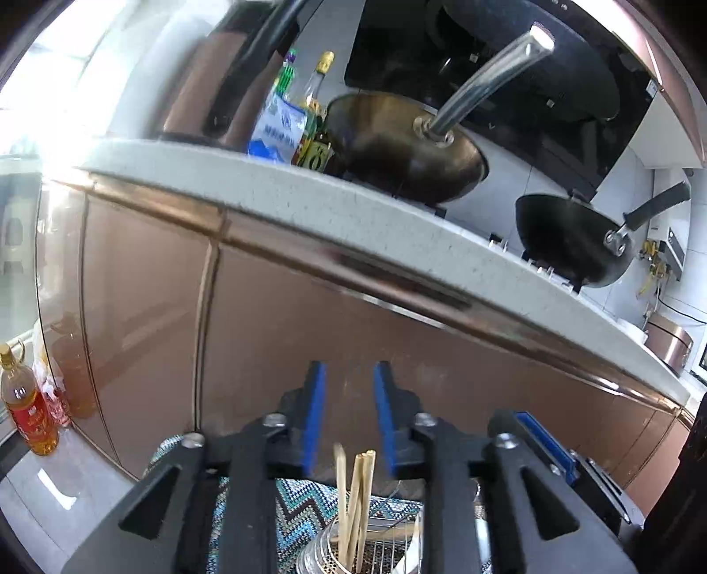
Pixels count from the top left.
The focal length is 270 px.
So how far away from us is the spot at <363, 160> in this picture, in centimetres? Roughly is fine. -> 43
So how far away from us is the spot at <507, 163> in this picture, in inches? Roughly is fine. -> 27
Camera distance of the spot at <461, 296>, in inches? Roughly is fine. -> 9
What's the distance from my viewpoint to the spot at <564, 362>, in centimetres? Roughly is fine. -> 23
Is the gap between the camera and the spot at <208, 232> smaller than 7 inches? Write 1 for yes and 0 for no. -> 0
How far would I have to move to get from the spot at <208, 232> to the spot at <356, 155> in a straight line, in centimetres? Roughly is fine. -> 31
